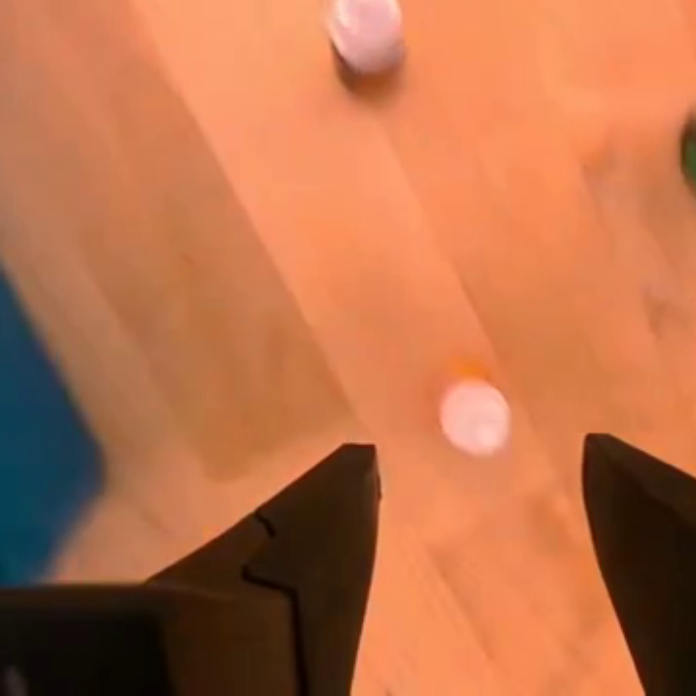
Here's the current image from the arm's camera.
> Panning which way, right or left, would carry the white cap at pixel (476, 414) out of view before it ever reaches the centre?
Left.
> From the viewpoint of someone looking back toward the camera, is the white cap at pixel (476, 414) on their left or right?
Left.
